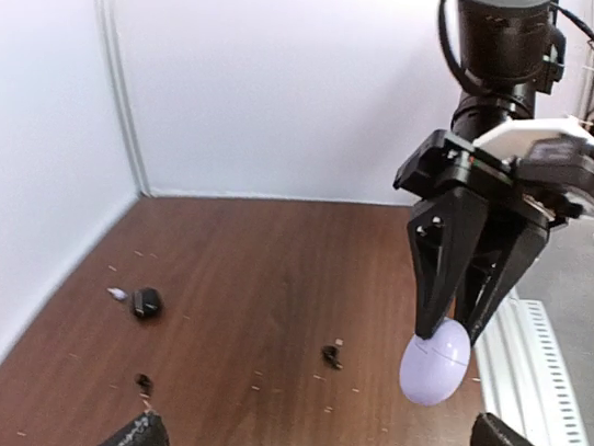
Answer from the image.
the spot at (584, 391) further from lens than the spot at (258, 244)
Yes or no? No.
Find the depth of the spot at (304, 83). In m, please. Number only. 0.706
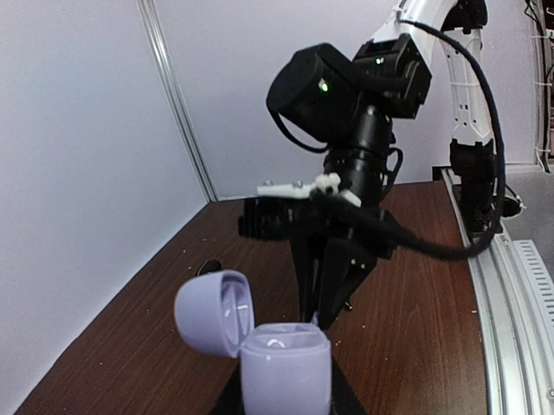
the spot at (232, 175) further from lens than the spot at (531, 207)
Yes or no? Yes.
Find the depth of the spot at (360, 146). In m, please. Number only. 0.238
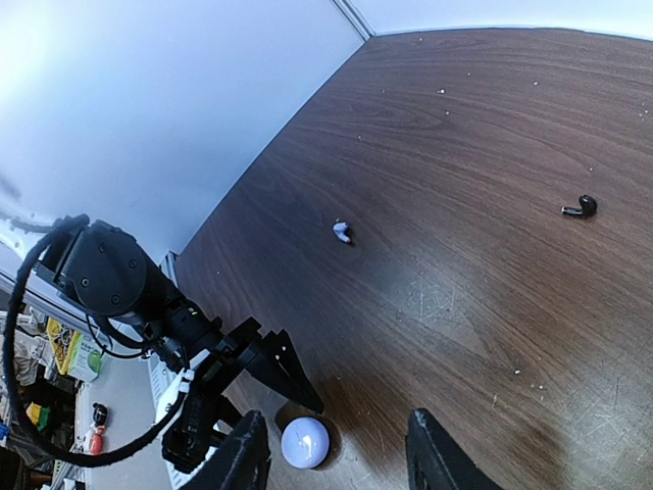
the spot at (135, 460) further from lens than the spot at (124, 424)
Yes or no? No.
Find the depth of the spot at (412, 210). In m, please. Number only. 0.362
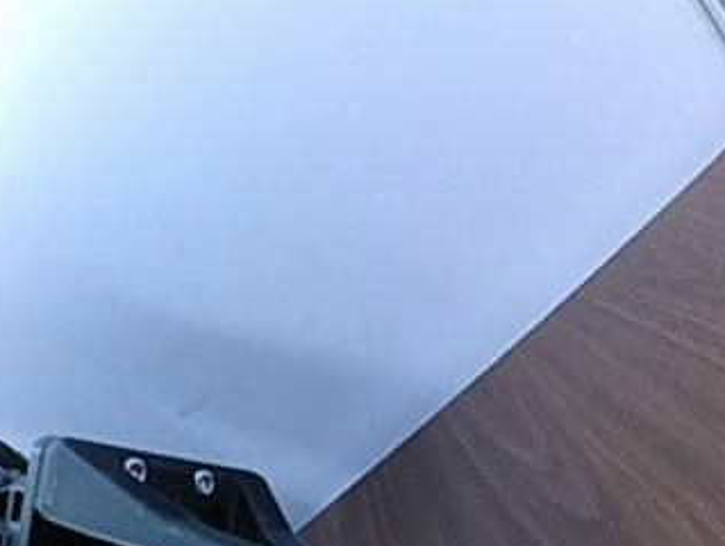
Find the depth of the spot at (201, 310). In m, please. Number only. 0.686
